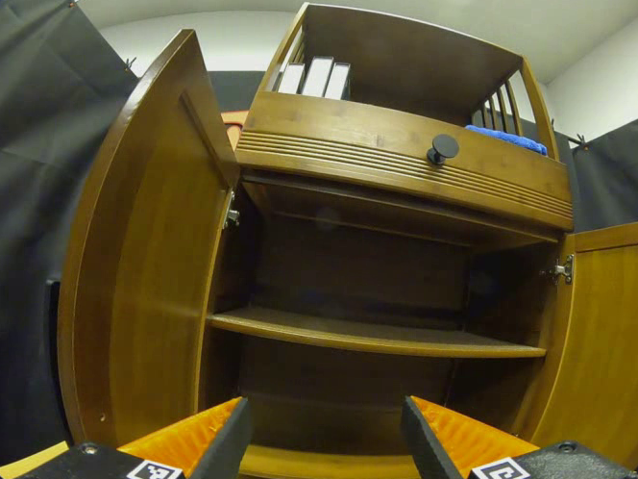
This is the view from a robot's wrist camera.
- From where this photo was taken, how far away is the brown wooden shoe cabinet at column 389, row 286 (m)?
- 0.708m
- Let me check the distance from the brown wooden shoe cabinet at column 389, row 286 to the point at column 198, row 67. I need it in m.
- 0.648m
- Depth reading at the black knob at column 442, row 148 (m)?
- 0.361m
- How far does the blue cloth at column 504, row 137 lie from the point of view of this shot (m)?
- 0.445m
- From where the camera sits, does the point at column 198, row 67 lie nearer than the point at column 338, row 103?
- yes
- What's the range from the camera to the point at column 275, row 138 (m)?
- 0.388m
